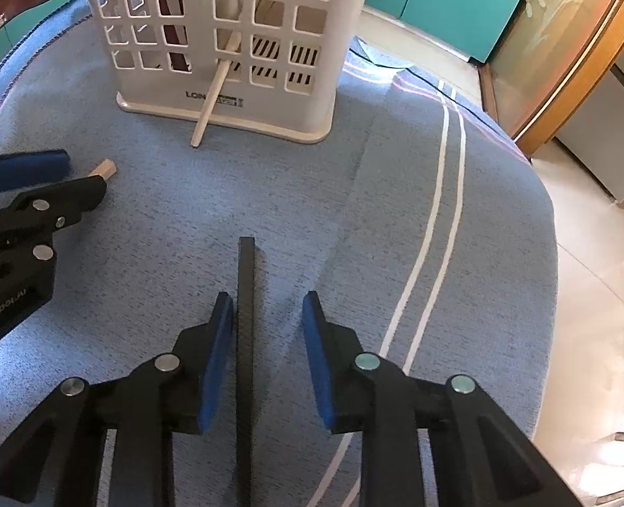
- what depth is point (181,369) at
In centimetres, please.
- 7.4 centimetres
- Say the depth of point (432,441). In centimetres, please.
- 7.0 centimetres
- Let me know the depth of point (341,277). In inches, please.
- 5.5 inches
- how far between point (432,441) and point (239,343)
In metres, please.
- 0.079 metres
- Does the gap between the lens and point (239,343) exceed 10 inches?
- Nope
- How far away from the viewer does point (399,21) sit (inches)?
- 42.6 inches
